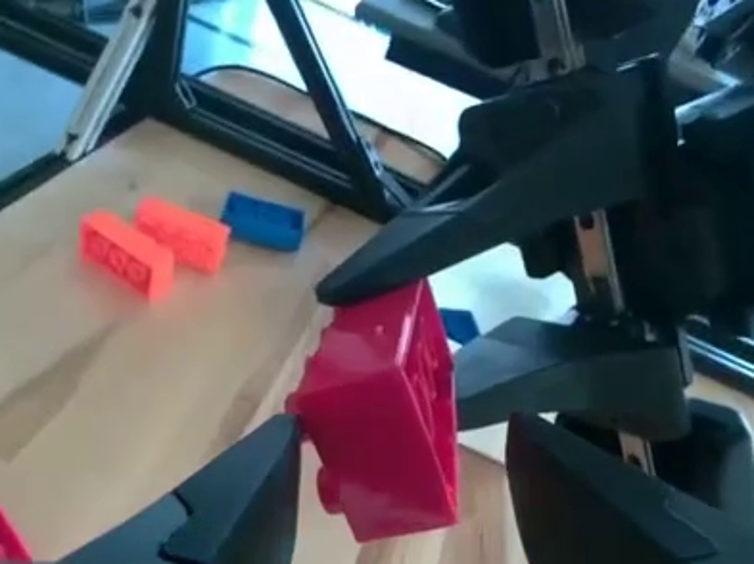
**Question:** If I pad the canvas so the orange block near column 116, row 246 ends up centred, which side needs no padding, left or right?
**Answer:** Right

**Question:** Which direction would be a mistaken instruction for sliding from the orange block near column 116, row 246 over to the red block near column 371, row 403 in this image, right or left?
**Answer:** Left

**Question:** Suppose a cable pulls the orange block near column 116, row 246 and the red block near column 371, row 403 toward the lens at the same speed. Does the orange block near column 116, row 246 arrive first?
**Answer:** No

**Question:** If someone said the red block near column 371, row 403 is farther from the camera than the orange block near column 116, row 246, would they be right or wrong?
**Answer:** Wrong

